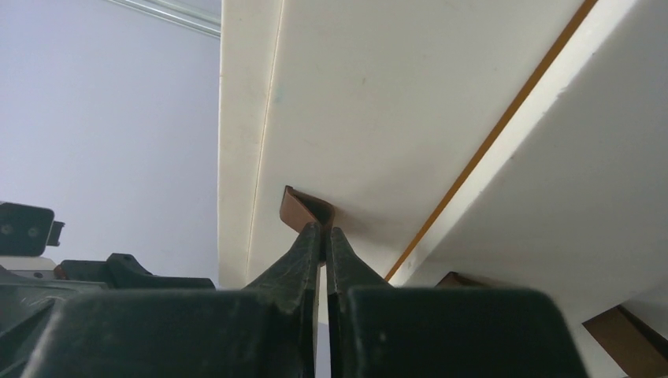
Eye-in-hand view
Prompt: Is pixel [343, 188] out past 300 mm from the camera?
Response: Nope

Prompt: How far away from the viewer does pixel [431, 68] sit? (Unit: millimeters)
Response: About 95 mm

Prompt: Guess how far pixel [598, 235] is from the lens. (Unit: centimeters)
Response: About 11.0 cm

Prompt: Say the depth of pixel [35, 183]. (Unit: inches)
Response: About 21.0 in

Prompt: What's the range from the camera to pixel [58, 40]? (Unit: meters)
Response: About 0.565 m

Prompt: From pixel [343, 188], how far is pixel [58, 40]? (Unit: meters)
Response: About 0.679 m

